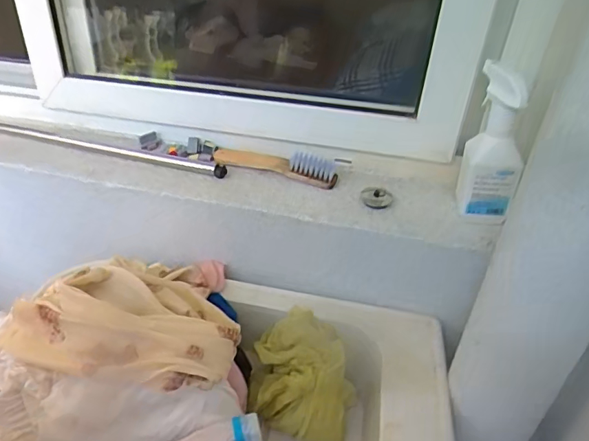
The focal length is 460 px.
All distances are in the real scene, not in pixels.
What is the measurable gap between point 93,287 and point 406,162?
0.478 metres

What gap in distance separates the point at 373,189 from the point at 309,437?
14.17 inches

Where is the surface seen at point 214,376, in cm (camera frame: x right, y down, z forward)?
(-9.2, 17.8, 52.2)

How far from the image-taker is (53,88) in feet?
2.563

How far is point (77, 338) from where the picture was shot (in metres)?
0.502

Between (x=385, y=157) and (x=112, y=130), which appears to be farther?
(x=112, y=130)

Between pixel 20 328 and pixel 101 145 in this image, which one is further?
pixel 101 145

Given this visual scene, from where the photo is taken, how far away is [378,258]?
0.665m

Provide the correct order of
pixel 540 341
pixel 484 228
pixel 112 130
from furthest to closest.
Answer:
pixel 112 130 → pixel 484 228 → pixel 540 341

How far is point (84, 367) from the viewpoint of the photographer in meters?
0.498

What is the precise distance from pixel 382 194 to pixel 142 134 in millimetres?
420

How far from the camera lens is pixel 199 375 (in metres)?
0.512

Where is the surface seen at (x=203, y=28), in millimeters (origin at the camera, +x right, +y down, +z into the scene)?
(-528, -1113, 2641)

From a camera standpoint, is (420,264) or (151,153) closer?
(420,264)

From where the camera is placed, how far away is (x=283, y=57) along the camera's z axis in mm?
2521

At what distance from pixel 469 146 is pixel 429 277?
0.184 meters

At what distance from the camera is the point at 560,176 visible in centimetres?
41.0

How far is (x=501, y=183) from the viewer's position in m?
0.604

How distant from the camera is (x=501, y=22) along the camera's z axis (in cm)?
63.6

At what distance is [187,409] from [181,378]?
0.039 meters

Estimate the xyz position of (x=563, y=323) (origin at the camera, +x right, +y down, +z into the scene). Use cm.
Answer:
(26.6, 10.3, 48.0)

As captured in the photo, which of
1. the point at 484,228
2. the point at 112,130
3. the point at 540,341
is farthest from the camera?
the point at 112,130

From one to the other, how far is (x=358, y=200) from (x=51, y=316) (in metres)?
0.435
